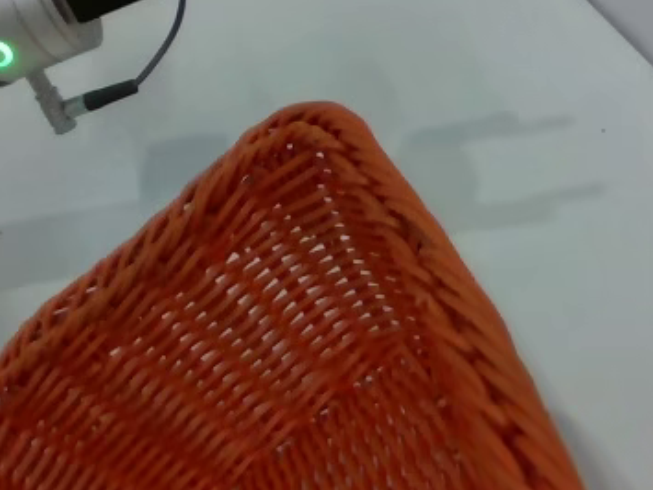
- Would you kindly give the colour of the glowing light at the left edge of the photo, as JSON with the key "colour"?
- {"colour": "green"}
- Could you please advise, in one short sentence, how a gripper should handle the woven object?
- Grip it gently but firmly by its thick braided rim.
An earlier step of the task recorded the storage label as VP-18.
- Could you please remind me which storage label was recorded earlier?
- VP-18
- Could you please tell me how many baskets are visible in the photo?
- One basket
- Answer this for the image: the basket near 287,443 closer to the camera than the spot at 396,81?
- yes
